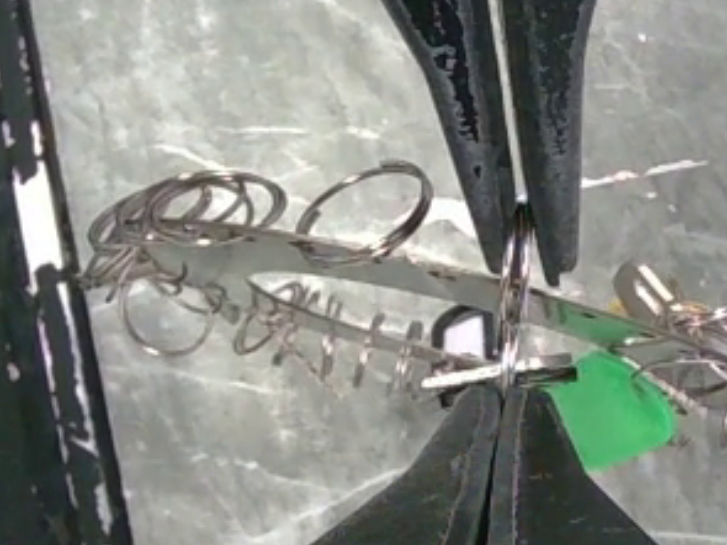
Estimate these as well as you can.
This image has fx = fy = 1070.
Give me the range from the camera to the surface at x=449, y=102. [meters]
0.132 m from the camera.
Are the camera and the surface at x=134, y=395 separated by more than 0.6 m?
no
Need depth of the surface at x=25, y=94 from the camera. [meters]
About 0.366 m from the camera.
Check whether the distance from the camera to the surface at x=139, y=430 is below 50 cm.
yes
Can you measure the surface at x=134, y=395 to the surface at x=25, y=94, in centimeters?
Best guess: 10.3 cm.
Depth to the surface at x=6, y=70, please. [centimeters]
36.6 cm or so.
